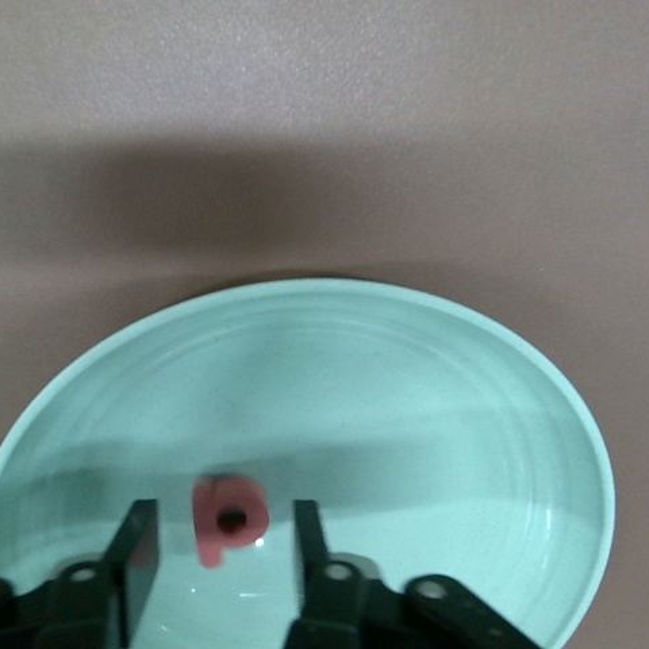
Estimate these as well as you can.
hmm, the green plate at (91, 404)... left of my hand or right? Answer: left
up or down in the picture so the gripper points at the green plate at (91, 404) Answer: up
